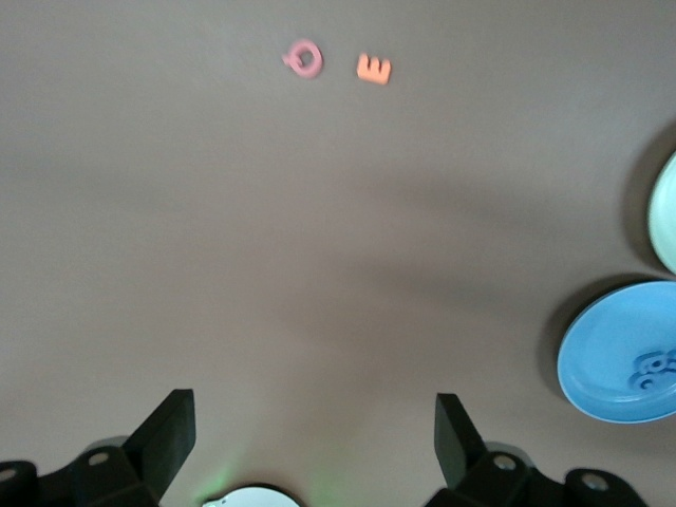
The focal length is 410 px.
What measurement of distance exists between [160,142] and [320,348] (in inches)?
11.97

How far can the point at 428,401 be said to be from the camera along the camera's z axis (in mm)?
542

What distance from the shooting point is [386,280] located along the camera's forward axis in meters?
0.483

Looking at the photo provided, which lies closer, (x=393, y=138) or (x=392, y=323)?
(x=393, y=138)

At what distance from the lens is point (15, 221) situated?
1.570ft

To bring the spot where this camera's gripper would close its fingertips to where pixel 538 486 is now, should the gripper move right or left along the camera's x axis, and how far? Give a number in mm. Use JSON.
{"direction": "right", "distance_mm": 60}

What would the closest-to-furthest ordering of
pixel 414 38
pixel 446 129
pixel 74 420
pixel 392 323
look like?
pixel 414 38, pixel 446 129, pixel 392 323, pixel 74 420

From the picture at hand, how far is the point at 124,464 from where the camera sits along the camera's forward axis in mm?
102

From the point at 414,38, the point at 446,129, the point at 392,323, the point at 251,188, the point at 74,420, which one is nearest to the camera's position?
the point at 414,38

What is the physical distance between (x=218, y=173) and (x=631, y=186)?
44.2cm

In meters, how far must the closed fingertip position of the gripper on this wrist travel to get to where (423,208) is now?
0.324

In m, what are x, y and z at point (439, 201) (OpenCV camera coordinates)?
(0.107, -0.062, 0.446)

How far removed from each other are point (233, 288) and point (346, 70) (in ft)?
0.911

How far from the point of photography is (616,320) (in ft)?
1.553

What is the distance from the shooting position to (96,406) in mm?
574

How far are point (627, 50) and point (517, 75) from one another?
0.335 ft

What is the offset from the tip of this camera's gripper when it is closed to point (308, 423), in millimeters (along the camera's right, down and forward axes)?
(-35, 166, 401)

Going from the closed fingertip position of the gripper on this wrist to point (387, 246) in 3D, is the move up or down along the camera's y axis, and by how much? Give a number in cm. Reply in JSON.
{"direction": "up", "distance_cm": 7.5}

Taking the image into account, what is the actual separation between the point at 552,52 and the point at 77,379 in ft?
2.281

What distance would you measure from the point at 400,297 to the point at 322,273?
9.8cm

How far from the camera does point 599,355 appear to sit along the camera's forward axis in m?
0.492

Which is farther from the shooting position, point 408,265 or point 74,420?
point 74,420

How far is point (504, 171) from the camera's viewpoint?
1.414 ft

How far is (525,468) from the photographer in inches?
4.08

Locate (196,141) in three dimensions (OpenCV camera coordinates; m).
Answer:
(-0.154, -0.125, 0.436)

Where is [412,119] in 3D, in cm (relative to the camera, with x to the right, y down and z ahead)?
(7.3, -14.1, 41.8)

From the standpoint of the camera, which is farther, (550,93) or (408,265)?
(408,265)
